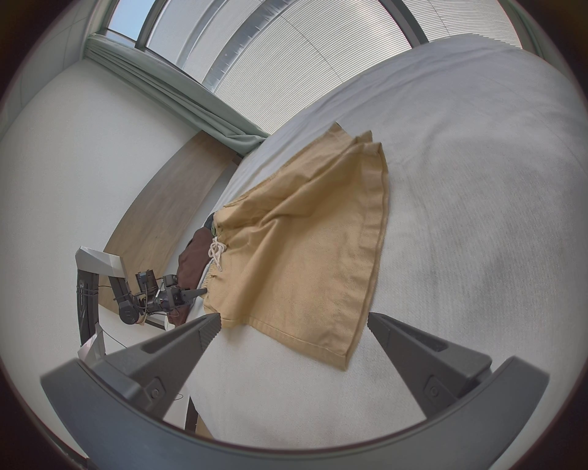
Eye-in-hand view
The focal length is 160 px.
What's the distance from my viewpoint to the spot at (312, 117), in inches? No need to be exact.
23in.
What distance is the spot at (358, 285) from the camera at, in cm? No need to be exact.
13cm.
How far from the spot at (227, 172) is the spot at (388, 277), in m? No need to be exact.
1.39m.
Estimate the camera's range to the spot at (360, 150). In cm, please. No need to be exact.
17cm.
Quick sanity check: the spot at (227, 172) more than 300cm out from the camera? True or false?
False.
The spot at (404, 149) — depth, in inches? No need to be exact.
7in.
